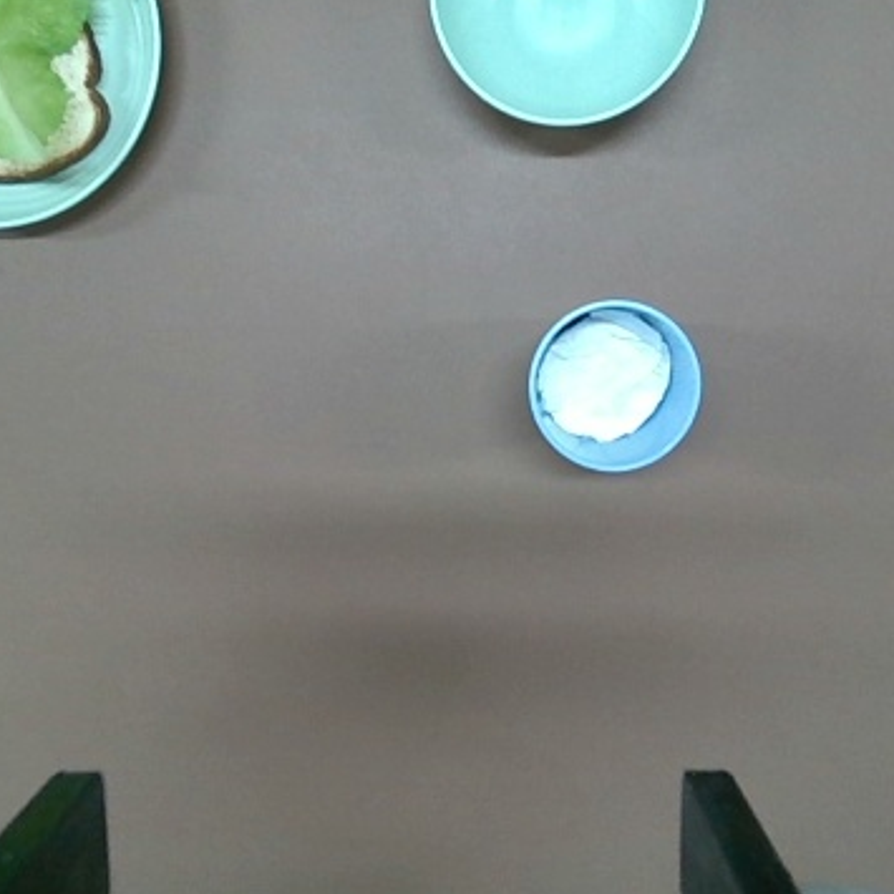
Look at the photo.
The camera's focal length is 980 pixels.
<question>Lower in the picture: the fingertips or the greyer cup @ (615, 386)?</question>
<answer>the fingertips</answer>
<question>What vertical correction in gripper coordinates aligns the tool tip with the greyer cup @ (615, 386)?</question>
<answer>up by 51 mm</answer>
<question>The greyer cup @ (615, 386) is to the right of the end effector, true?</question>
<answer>yes</answer>
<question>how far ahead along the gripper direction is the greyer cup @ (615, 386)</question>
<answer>352 mm</answer>
